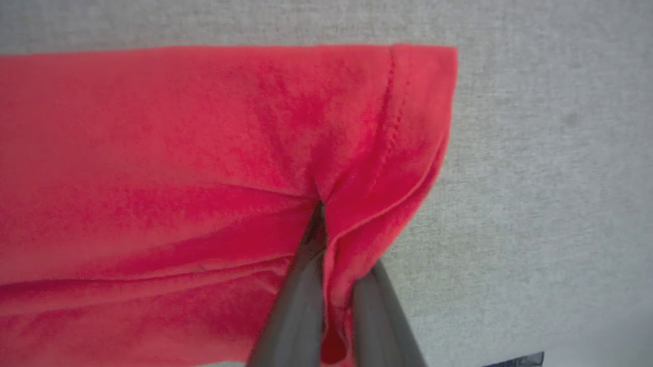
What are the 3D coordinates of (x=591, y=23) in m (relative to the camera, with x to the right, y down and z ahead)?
(0.128, -0.077, 0.112)

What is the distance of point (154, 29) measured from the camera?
9.0 centimetres

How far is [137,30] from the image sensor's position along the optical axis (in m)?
0.090

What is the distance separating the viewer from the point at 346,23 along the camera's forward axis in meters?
0.099

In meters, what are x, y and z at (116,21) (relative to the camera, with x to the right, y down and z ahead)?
(-0.079, -0.060, 0.089)

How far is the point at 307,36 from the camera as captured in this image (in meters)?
0.095

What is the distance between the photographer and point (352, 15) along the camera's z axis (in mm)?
100

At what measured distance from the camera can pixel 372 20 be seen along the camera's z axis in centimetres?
10.1

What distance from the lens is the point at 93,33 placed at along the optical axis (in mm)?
89

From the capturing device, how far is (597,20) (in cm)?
11.4

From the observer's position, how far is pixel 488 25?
105 millimetres

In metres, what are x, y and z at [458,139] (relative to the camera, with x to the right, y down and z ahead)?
(0.058, -0.019, 0.111)
